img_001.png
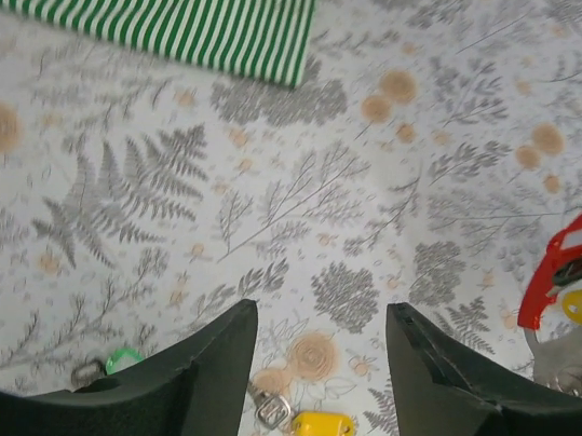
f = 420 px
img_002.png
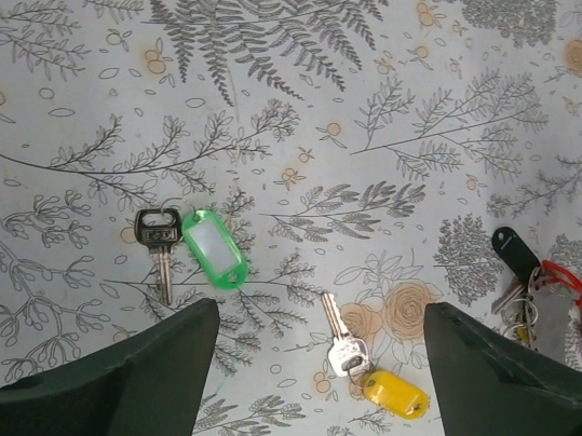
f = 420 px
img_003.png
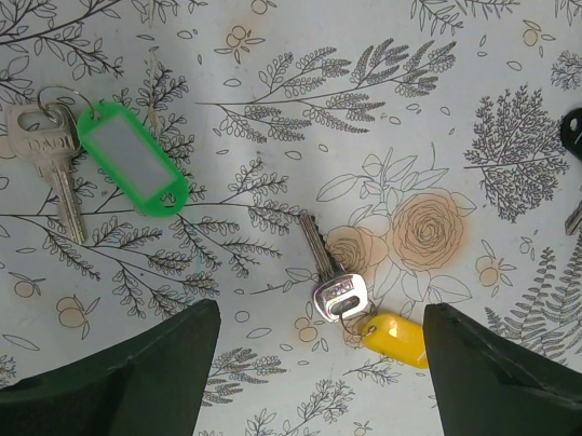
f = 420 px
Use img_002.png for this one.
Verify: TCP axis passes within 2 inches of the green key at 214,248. no
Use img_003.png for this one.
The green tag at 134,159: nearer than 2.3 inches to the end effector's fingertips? no
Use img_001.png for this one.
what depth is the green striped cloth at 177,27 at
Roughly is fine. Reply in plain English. I'd estimate 15 inches.
